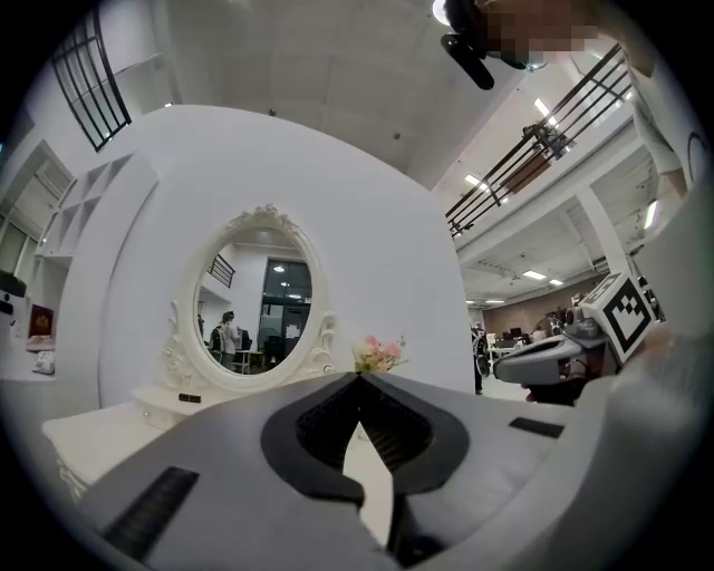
Q: What depth does the camera see the point at 363,192 at? Report lengths in metres.
A: approximately 0.695 m
Q: What depth does the camera see the point at 392,226 at? Report lengths in metres.
A: approximately 0.676 m
Q: What depth does the camera see the point at 350,274 at? Report lengths in metres.
A: approximately 0.558 m
Q: What depth does the camera see the point at 449,361 at? Report lengths in metres.
A: approximately 0.560 m
